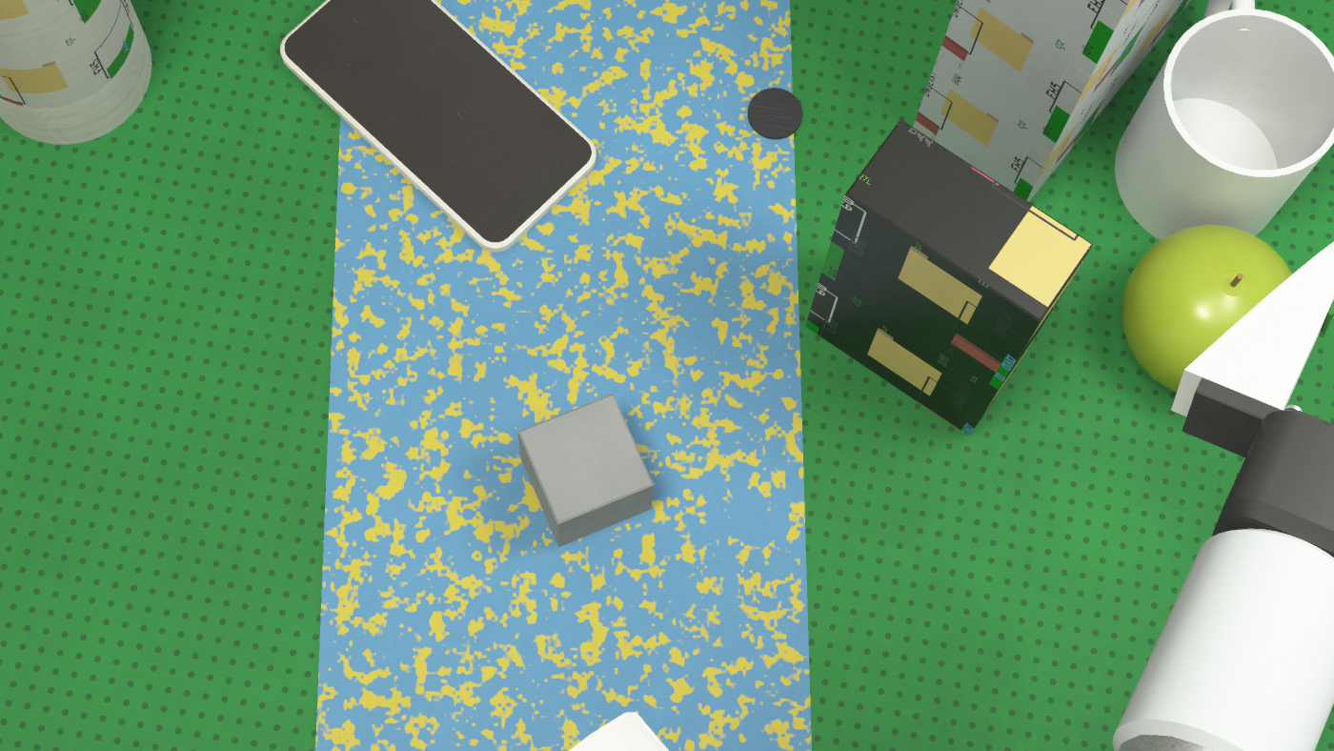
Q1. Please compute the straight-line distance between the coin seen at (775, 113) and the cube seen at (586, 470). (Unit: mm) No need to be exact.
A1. 205 mm

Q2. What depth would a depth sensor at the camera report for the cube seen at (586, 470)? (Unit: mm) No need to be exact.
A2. 899 mm

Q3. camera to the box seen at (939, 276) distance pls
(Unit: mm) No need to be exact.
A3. 829 mm

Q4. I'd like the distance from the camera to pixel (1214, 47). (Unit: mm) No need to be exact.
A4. 952 mm

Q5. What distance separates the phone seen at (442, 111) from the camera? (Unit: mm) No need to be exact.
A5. 984 mm

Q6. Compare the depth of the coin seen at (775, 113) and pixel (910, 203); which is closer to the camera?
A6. Pixel (910, 203)

